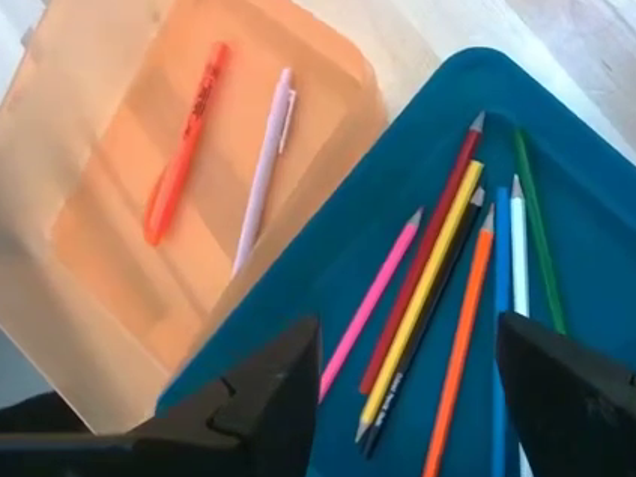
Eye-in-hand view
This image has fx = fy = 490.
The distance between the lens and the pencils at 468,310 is 25.5 centimeters.
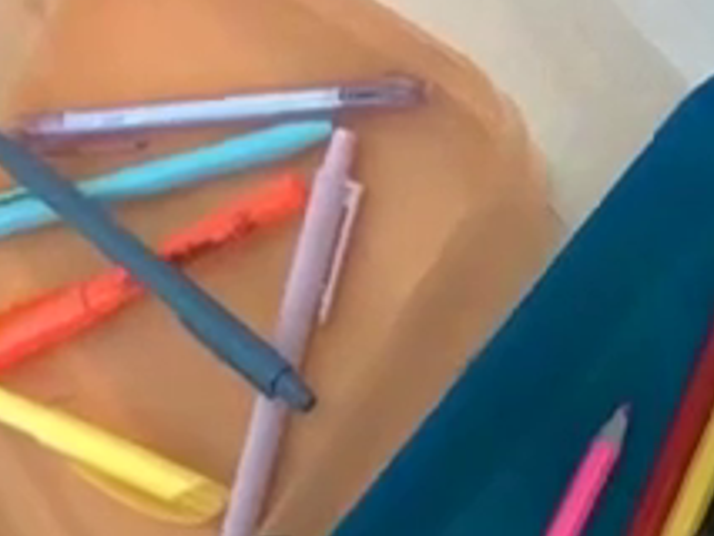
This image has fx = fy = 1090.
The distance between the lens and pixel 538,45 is 28.0 centimeters.
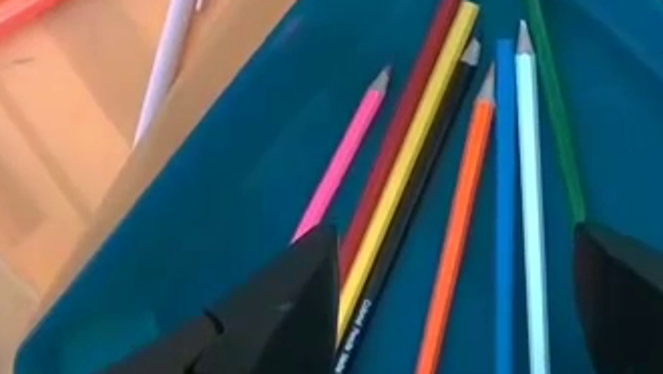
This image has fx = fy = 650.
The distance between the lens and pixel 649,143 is 22.8 centimeters.
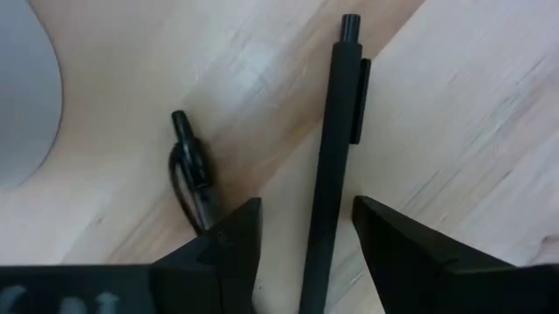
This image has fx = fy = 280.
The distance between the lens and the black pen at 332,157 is 9.9 centimeters.
